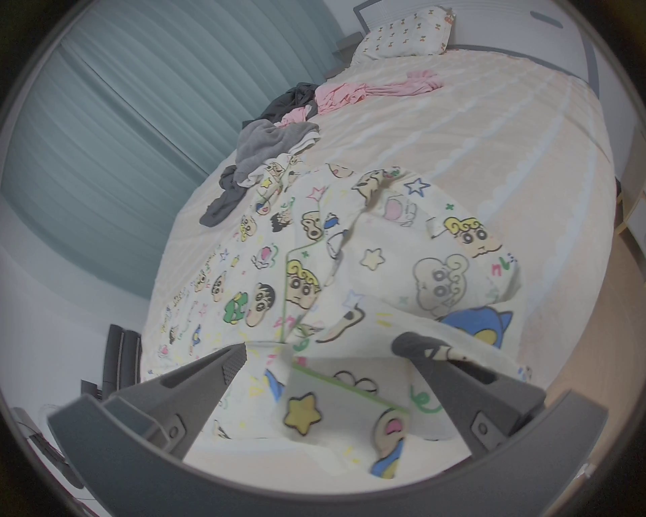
Give me the range from the camera to the surface at x=272, y=260. In millimetres, please.
Answer:
219mm.
Tell me: the surface at x=415, y=150 or the surface at x=245, y=186, which is nearer the camera?
Answer:
The surface at x=415, y=150.
Seen from the camera, which is farther off, the surface at x=350, y=172 or the surface at x=404, y=208?
Answer:
The surface at x=350, y=172.
Distance, the surface at x=272, y=260 to the surface at x=340, y=195 (millimetres)?
Answer:
116mm.
Depth-wise, which is further back, the surface at x=199, y=157 or the surface at x=340, y=195?
Answer:
The surface at x=199, y=157.
what's the real distance the surface at x=404, y=208 to the surface at x=245, y=186
In millimetres, please.
Answer:
389mm.
